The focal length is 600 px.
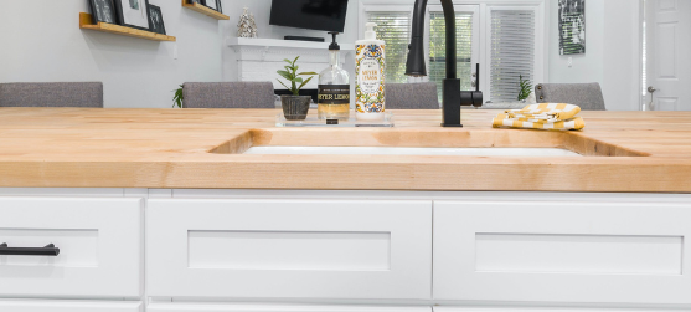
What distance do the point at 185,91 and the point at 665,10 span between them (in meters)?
4.31

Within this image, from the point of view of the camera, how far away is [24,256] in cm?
76

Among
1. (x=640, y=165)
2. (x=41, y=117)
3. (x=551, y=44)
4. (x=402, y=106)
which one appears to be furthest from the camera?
(x=551, y=44)

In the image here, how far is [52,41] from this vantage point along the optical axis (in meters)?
2.93

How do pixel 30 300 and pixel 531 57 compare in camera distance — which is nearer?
pixel 30 300

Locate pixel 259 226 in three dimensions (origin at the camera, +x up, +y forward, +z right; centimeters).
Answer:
(-9, 74, -10)

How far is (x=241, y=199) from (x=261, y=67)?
18.1 ft

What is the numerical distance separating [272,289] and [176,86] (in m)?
4.25

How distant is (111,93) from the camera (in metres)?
3.72

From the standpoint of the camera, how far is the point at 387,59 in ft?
25.3

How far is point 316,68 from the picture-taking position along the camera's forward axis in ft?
22.0

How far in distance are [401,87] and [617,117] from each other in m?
1.29

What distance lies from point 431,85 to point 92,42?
1937 millimetres

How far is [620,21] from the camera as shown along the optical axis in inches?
208

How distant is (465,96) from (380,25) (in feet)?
19.5

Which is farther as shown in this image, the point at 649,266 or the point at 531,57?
the point at 531,57

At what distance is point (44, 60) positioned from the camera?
2.86 metres

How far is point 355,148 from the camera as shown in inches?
49.1

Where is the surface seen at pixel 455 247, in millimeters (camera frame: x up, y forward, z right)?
(-112, 732, 135)

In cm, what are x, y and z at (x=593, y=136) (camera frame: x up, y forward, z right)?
(4, 108, 45)

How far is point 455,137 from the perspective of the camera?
122cm

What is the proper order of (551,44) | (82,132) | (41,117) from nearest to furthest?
(82,132), (41,117), (551,44)

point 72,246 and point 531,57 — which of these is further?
point 531,57
